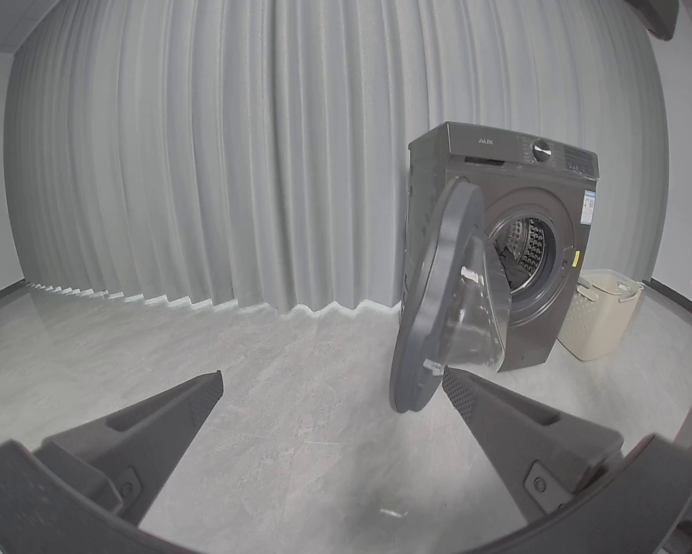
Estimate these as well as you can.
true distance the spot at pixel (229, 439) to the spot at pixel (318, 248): 0.88 m
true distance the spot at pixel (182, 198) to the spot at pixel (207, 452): 1.15 m
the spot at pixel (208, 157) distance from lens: 0.94 m
